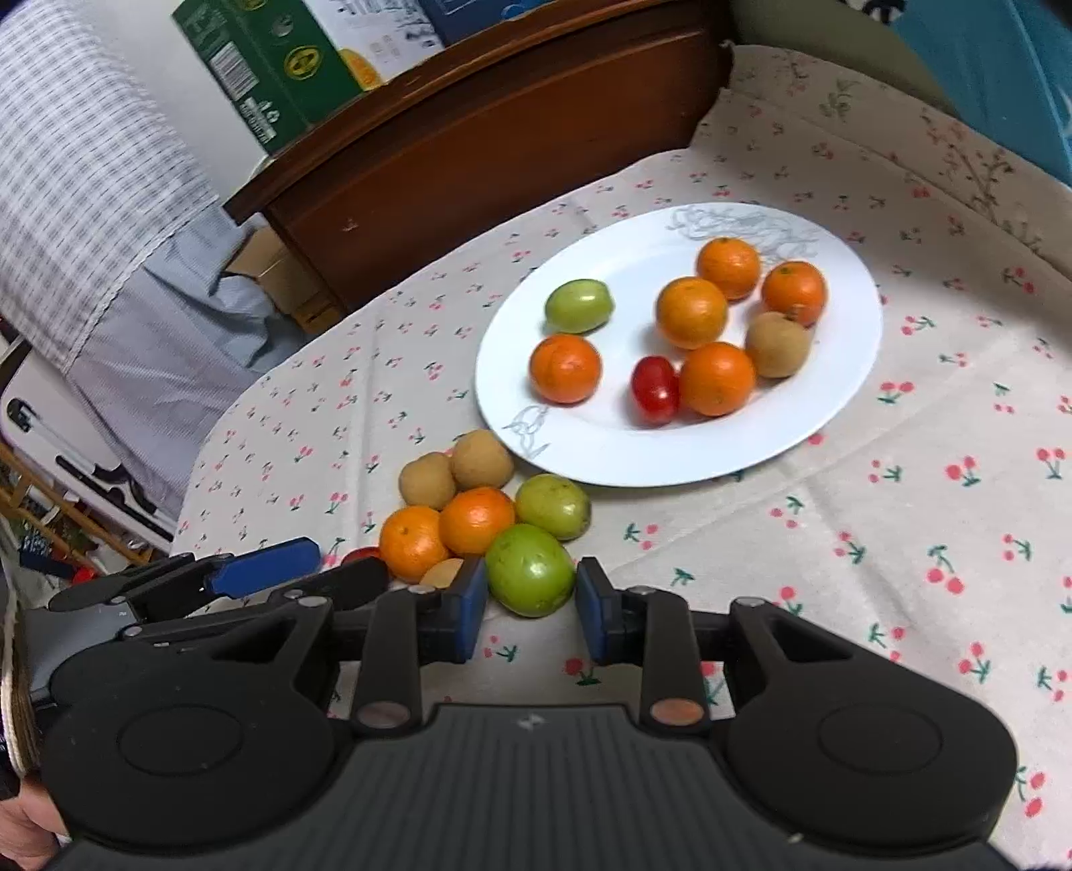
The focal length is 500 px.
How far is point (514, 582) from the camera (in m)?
0.163
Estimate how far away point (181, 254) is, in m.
0.509
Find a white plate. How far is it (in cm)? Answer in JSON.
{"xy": [593, 443], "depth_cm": 20.1}
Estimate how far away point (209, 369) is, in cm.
56.5
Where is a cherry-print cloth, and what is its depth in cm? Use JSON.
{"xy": [913, 527], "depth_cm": 12.8}
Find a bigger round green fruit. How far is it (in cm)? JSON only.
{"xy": [578, 307], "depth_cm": 24.3}
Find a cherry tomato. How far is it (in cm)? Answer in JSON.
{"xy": [653, 382], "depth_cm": 19.2}
